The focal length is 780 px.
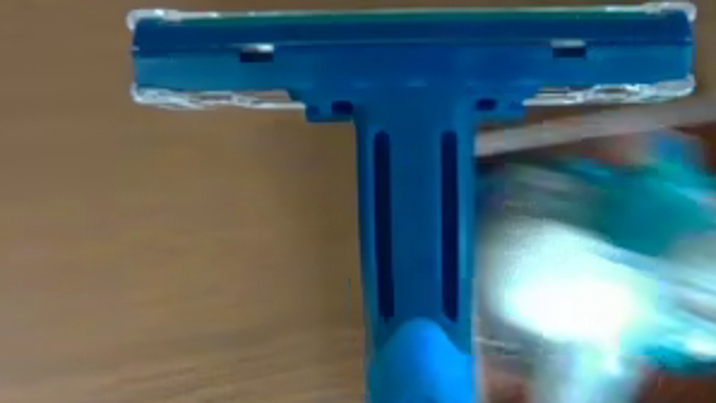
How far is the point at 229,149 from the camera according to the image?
389 mm

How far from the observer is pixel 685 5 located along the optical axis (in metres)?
0.412

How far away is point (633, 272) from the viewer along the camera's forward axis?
0.272m

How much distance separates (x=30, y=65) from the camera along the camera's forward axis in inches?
14.87

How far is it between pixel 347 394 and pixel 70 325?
5.39 inches

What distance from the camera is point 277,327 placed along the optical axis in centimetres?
39.5

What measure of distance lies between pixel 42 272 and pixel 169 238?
59 mm

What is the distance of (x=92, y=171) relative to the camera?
38.3 cm

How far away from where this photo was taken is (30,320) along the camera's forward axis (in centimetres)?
38.2

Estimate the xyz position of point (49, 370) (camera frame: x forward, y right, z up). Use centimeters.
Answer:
(38.4, -14.4, -7.9)

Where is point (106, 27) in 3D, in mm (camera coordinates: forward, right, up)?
(381, -119, 83)

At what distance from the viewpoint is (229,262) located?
39.1 cm

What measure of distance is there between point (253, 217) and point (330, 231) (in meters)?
0.038
